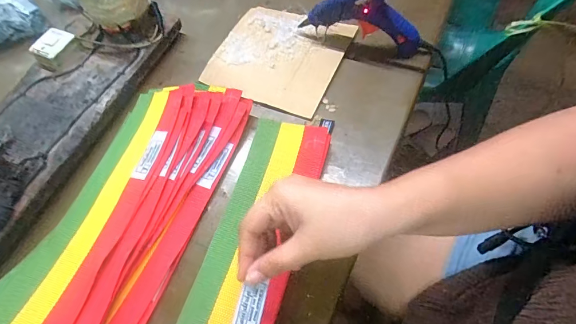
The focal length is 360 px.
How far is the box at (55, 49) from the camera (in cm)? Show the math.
Edges: (65, 30), (42, 67)
Real size ≈ 5.8 cm
Apparent size = √((65 - 42)² + (67 - 30)²) = 44 px
Distance from the camera = focal length × real size / apparent size = 360 × 5.8 / 44 = 47.5 cm
